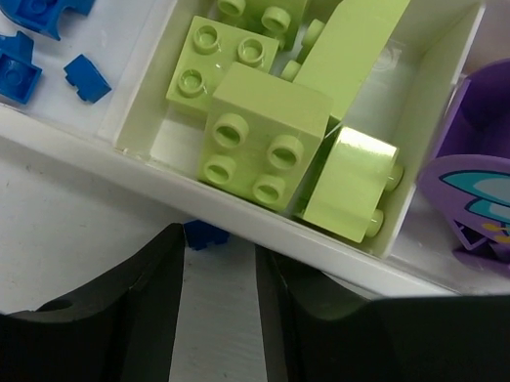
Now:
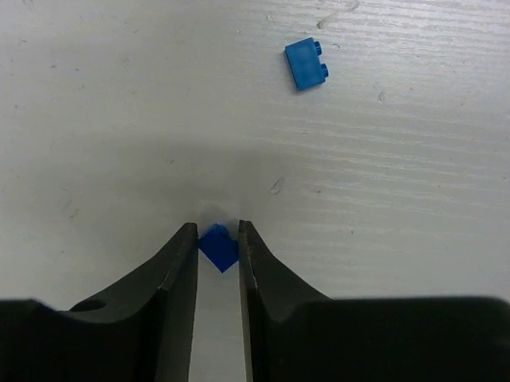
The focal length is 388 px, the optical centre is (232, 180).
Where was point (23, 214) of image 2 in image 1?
out of view
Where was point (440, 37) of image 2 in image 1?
out of view
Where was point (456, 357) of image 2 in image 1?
on the gripper
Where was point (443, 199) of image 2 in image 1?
out of view
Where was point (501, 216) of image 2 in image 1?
out of view
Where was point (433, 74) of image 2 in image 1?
out of view
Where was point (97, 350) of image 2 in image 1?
on the gripper
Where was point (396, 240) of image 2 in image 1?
out of view
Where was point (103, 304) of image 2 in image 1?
on the gripper
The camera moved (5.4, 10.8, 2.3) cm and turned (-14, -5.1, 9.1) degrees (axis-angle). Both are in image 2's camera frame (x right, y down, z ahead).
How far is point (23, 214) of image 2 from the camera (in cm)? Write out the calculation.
Same point in image 1: out of view, so can't triangulate
Estimated depth ≈ 16.4 cm
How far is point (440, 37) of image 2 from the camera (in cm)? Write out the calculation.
Same point in image 1: out of view, so can't triangulate
Estimated depth ≈ 13.1 cm
